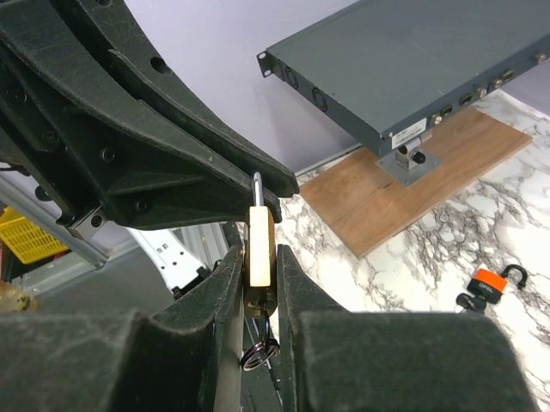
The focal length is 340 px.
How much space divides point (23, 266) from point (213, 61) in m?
1.703

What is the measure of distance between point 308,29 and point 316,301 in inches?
22.42

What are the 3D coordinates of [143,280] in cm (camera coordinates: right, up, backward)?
(-29.1, -15.8, -73.3)

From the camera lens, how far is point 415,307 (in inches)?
21.70

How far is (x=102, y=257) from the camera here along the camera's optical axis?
0.786m

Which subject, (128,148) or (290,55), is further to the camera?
(290,55)

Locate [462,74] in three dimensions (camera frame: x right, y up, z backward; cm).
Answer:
(21.7, 15.7, -39.1)

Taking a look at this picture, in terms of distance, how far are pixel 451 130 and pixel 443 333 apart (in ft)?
2.703

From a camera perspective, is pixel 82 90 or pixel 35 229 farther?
pixel 35 229

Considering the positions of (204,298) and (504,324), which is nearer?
(204,298)

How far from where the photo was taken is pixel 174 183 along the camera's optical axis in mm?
145

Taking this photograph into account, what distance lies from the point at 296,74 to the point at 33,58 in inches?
16.75

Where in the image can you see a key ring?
(258,352)

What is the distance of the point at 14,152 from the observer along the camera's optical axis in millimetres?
133

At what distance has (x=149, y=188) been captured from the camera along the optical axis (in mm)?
150

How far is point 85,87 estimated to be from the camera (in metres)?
0.120

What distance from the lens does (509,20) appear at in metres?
0.430

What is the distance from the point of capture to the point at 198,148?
135 mm
